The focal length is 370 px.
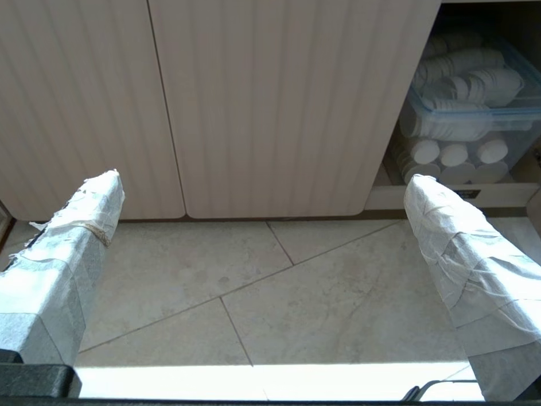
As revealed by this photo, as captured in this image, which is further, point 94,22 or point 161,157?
point 161,157

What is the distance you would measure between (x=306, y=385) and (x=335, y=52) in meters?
0.594

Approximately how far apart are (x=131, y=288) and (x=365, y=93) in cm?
63.2

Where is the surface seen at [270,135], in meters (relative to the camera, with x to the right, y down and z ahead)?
(-0.003, -0.130, 0.732)

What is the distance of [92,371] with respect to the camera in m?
0.695

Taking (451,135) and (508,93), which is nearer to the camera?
(451,135)

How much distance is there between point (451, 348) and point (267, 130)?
567 millimetres

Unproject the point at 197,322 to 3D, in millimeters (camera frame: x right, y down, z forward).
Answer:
(-158, 254, 782)

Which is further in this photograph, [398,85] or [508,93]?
[508,93]

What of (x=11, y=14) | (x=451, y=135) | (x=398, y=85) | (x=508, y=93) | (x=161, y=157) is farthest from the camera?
(x=508, y=93)

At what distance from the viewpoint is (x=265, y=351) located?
0.753 metres

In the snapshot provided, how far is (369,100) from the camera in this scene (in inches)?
27.16

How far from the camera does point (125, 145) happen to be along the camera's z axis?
721 mm

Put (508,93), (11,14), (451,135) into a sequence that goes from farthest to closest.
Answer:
(508,93) > (451,135) > (11,14)

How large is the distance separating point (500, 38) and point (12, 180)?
1234 millimetres

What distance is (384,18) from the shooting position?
1.907 ft

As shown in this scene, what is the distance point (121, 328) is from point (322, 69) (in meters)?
0.640

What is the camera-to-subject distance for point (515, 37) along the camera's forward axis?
994 millimetres

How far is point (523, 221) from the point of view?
101.6 cm

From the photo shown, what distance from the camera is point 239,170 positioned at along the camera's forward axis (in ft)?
2.612

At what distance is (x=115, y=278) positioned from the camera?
83.7 cm

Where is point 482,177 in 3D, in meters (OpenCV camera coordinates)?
(0.503, -0.061, 0.952)

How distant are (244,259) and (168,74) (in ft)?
1.520
